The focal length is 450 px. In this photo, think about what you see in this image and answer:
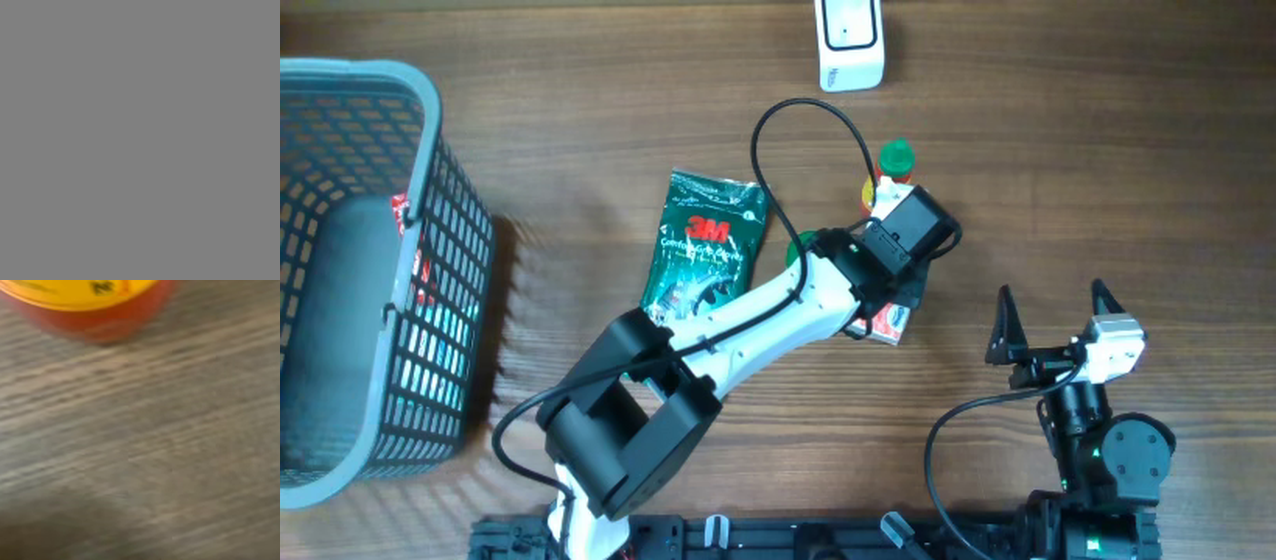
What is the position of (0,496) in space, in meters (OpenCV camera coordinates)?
(-0.047, 0.027, 0.163)

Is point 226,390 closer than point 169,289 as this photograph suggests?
No

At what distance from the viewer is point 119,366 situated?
0.165m

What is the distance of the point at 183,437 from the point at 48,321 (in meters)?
0.063

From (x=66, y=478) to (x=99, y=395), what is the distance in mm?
32

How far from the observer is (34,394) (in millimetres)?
165

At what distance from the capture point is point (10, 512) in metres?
0.163

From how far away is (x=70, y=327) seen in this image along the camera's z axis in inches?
5.07

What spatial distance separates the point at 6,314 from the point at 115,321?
58 mm

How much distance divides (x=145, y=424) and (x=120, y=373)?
0.020m

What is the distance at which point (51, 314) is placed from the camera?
121 millimetres

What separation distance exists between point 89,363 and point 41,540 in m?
0.064

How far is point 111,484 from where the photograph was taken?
16.2 cm

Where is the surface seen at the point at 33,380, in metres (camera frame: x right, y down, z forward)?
(-0.036, -0.014, 0.166)

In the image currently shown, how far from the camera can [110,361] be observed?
0.165 meters

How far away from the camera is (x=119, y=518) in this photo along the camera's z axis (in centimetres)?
16.1

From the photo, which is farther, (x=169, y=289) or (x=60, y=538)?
(x=60, y=538)

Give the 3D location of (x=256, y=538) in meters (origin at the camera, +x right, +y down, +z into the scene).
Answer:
(0.043, 0.044, 0.159)

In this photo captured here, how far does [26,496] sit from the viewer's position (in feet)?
0.534
